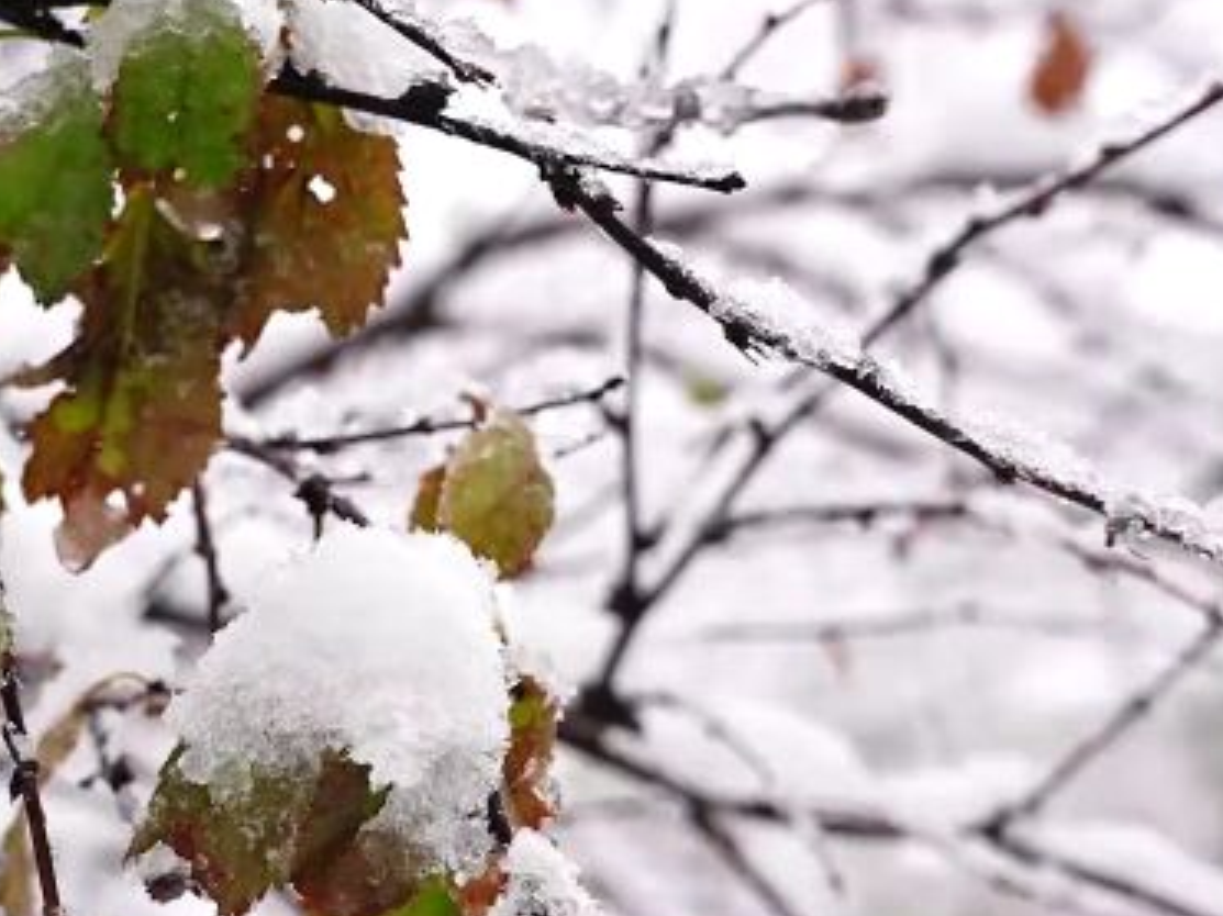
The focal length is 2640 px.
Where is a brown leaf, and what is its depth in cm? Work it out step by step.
Pixel: (321, 219)
Edges: (328, 107), (328, 327)
Apparent span = 327 - 107 = 220 px
Physical span ≈ 2.2 cm
Distance = focal length × physical span / apparent span = 2640 × 2.2 / 220 = 26.4 cm
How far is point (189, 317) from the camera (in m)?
0.260
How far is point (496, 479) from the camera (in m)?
0.287
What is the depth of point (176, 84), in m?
0.237
